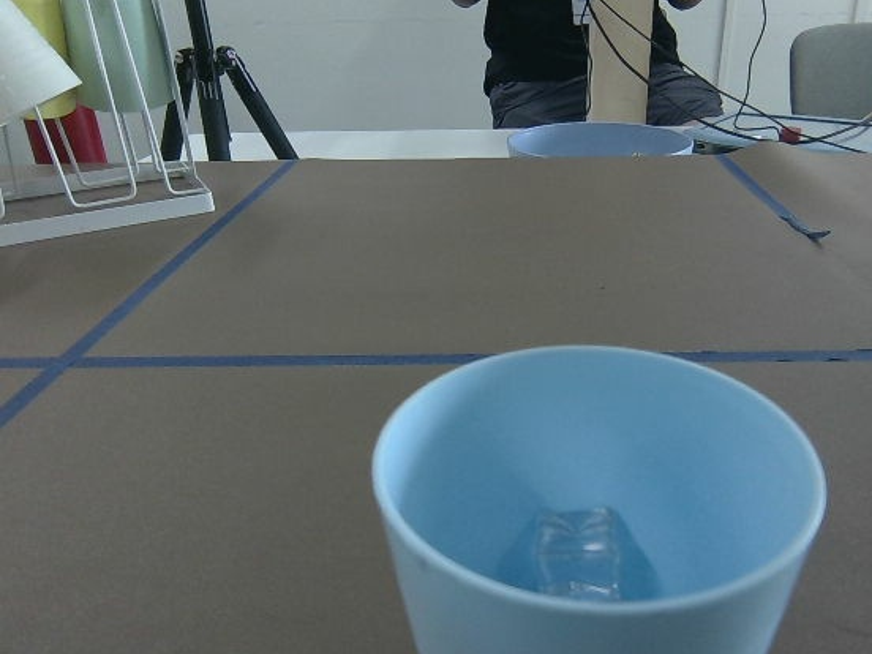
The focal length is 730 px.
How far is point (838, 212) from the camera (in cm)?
52.8
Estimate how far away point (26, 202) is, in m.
0.579
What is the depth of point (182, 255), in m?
0.466
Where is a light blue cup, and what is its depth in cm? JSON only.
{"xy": [654, 438], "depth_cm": 16.1}
